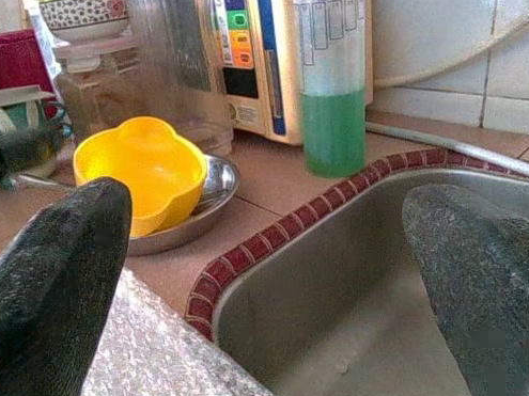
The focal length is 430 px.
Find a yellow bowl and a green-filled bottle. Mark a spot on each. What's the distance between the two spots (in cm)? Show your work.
Yellow bowl: at (142, 153), depth ≈ 38.7 cm
Green-filled bottle: at (330, 5), depth ≈ 34.2 cm
Gap across the image ≈ 19.7 cm
Depth gap = 38.7 - 34.2 = 4.5 cm
Straight-line distance = sqrt(gap across the image^2 + depth gap^2) = sqrt(19.7^2 + 4.5^2) = 20.2 cm
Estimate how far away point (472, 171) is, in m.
0.396
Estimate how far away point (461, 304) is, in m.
0.078
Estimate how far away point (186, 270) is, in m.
0.307
